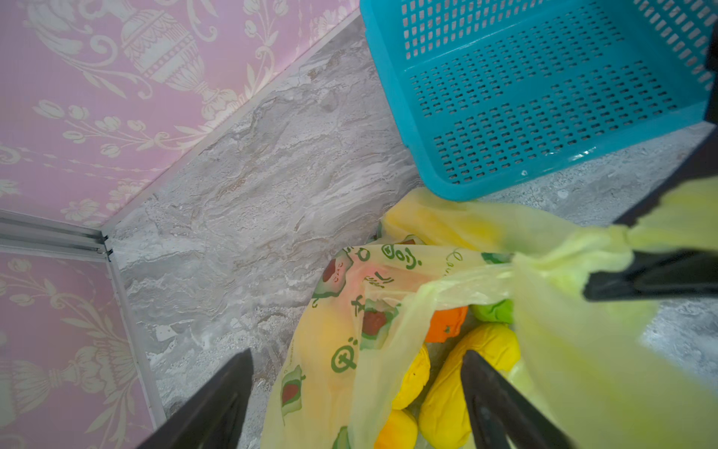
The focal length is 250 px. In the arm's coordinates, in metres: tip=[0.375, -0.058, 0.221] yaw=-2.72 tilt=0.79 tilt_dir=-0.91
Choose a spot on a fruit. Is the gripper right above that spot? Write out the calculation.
Fruit: at (415, 381)
Going straight down, the gripper lands at: (377, 342)
Error right in the picture: about 0.020 m
Error up in the picture: about -0.039 m
Picture right, in the arm's axes = (cos(yaw), sin(yaw)) = (cos(-2.72), sin(-2.72)) = (-0.912, -0.409)
Picture up, in the arm's axes = (-sin(yaw), cos(yaw)) = (0.409, -0.912)
Move = error right * picture right + error up * picture up = 0.020 * (-0.912, -0.409) + (-0.039) * (0.409, -0.912) = (-0.034, 0.027) m
New position = tip + move = (0.375, -0.058) + (-0.034, 0.027) = (0.341, -0.031) m
Length of the move = sqrt((-0.034)^2 + 0.027^2) = 0.043 m
Lined up (within 0.02 m)? 0.043 >= 0.02, so no
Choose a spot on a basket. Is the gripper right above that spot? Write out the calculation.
Basket: at (524, 86)
Going straight down, the gripper lands at: (377, 342)
Error right in the picture: about 0.179 m
Error up in the picture: about 0.267 m
Picture right, in the arm's axes = (cos(yaw), sin(yaw)) = (cos(-2.72), sin(-2.72)) = (-0.912, -0.409)
Picture up, in the arm's axes = (-sin(yaw), cos(yaw)) = (0.409, -0.912)
Move = error right * picture right + error up * picture up = 0.179 * (-0.912, -0.409) + 0.267 * (0.409, -0.912) = (-0.054, -0.317) m
New position = tip + move = (0.375, -0.058) + (-0.054, -0.317) = (0.321, -0.375) m
Length of the move = sqrt((-0.054)^2 + (-0.317)^2) = 0.322 m
Lined up (within 0.02 m)? 0.322 >= 0.02, so no
